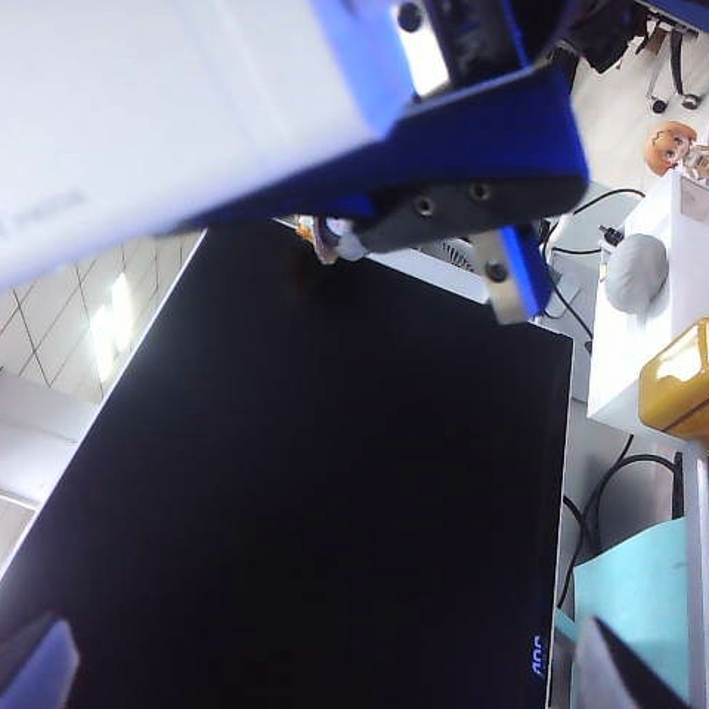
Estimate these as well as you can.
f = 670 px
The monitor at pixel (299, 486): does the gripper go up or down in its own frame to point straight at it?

Down.

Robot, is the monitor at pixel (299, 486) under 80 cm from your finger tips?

Yes.

